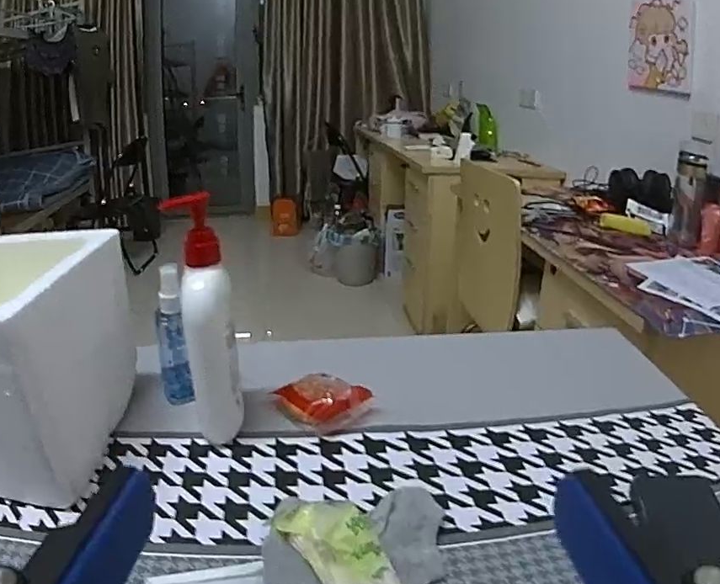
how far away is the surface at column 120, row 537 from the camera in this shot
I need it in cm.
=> Depth: 8.7 centimetres.
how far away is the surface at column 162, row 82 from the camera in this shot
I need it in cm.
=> Depth: 352.4 centimetres.
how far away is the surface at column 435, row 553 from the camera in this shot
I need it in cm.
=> Depth: 29.5 centimetres.
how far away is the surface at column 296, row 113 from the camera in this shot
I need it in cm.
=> Depth: 357.8 centimetres.
